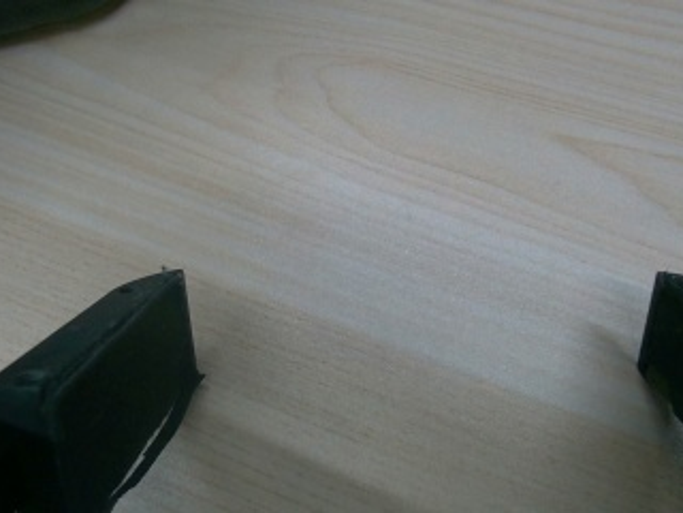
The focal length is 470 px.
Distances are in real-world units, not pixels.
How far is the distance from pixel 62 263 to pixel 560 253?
0.387 feet

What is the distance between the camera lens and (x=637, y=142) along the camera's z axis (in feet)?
0.392

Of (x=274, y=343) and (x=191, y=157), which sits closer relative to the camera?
(x=274, y=343)

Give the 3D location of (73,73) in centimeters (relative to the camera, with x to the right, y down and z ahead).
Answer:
(-8.0, -5.5, 14.5)

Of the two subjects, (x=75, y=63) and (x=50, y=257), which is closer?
(x=50, y=257)

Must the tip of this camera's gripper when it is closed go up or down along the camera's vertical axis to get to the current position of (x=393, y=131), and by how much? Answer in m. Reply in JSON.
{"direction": "up", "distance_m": 0.041}

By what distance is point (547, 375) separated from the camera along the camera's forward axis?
94 millimetres

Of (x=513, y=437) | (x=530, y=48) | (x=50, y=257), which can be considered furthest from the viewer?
(x=530, y=48)

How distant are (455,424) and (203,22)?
141 millimetres

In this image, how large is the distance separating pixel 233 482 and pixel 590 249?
9.3 cm

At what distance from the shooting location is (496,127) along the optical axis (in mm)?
125

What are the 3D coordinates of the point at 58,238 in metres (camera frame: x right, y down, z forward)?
(-0.069, -0.004, 0.118)

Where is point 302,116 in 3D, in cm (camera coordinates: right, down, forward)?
(-1.1, -3.9, 13.1)

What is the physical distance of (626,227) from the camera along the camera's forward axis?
0.108 meters

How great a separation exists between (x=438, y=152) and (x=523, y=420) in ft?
0.226

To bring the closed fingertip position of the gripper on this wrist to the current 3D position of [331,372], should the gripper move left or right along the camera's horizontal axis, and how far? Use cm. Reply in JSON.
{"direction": "left", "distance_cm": 1.9}

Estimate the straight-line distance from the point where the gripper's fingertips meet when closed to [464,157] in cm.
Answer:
3.7

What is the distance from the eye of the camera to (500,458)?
8.7 cm

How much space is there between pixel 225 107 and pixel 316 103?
2.6 centimetres

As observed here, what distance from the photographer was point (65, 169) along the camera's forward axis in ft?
0.419

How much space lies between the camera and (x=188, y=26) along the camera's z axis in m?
0.151

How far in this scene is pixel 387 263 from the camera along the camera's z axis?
0.108 meters

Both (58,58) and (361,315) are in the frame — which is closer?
(361,315)

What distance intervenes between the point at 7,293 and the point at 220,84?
3.03 inches

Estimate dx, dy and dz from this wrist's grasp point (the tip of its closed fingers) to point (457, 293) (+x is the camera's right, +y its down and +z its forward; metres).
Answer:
(0.009, 0.002, -0.008)

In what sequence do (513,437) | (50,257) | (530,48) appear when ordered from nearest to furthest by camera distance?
1. (513,437)
2. (50,257)
3. (530,48)

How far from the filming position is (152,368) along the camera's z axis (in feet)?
0.237
